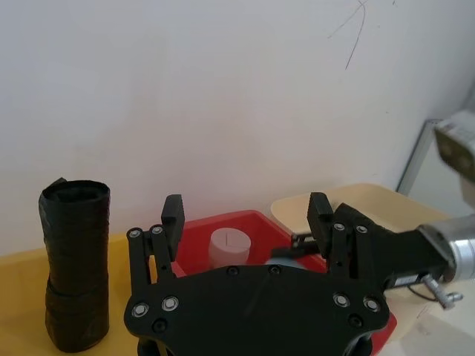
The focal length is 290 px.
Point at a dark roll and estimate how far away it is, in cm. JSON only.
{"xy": [73, 207], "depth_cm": 21.6}
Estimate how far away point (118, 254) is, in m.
0.365
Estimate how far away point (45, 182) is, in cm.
30.8
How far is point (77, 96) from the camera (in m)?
0.298
